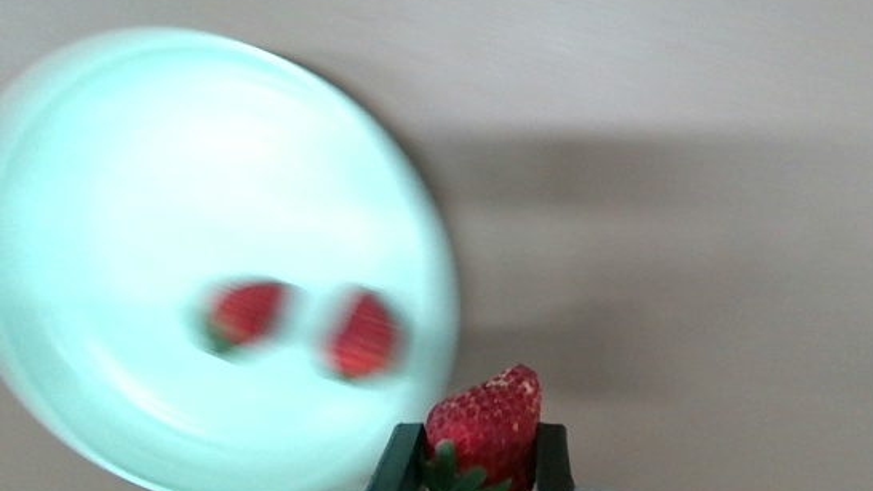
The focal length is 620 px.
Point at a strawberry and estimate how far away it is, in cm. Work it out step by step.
Pixel: (482, 431)
Edge pixels: (428, 439), (535, 446)
Size in pixels = sqrt((535 - 428)**2 + (446 - 439)**2) = 107 px
Actual size ~ 2.5 cm
Distance = focal length * actual size / size in pixels = 620 * 2.5 / 107 = 14.5 cm
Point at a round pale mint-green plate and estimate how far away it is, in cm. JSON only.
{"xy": [179, 162], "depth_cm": 26.0}
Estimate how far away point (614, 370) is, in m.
0.269
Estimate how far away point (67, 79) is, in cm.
24.3
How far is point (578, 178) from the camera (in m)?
0.254
